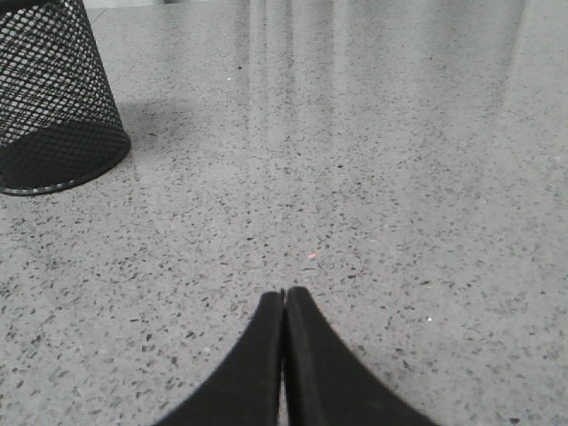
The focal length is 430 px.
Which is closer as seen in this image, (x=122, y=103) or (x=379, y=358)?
(x=379, y=358)

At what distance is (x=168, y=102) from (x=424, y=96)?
7.36 inches

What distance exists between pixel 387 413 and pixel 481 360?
0.101 metres

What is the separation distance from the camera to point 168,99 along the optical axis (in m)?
0.330

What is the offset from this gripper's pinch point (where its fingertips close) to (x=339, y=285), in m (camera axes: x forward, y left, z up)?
(0.057, -0.020, -0.001)

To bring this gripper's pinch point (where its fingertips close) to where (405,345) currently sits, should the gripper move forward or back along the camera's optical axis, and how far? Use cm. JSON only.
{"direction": "forward", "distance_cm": 3.6}

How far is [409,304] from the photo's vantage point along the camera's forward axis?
0.543 feet

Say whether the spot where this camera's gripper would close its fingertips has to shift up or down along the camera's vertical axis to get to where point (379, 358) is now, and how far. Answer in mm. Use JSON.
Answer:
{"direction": "down", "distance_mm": 21}

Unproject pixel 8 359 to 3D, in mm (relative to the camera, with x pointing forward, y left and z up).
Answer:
(156, 100, -56)

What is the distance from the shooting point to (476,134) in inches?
10.27

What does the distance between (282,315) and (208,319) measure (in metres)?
0.076

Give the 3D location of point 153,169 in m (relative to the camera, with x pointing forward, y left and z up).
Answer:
(0.252, 0.078, 0.020)

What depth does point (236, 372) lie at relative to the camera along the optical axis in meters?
0.075

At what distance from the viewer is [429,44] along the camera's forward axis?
392mm

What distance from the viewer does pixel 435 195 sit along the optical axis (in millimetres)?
216

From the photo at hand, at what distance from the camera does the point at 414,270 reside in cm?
17.9

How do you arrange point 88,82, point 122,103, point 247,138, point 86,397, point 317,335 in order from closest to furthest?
point 317,335 → point 86,397 → point 88,82 → point 247,138 → point 122,103

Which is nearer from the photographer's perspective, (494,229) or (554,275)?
(554,275)

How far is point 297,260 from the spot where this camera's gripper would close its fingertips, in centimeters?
7.0

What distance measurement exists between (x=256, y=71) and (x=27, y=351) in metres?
0.272

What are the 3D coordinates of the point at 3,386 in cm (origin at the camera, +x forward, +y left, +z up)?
(14.8, 9.6, -6.2)

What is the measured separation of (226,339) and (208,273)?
3.5cm

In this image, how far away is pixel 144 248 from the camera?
0.198 metres

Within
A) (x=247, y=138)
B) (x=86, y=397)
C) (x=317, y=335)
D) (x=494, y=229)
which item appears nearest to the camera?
(x=317, y=335)

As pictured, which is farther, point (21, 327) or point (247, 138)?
point (247, 138)

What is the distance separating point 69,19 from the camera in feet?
0.693

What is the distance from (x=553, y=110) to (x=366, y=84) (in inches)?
4.90
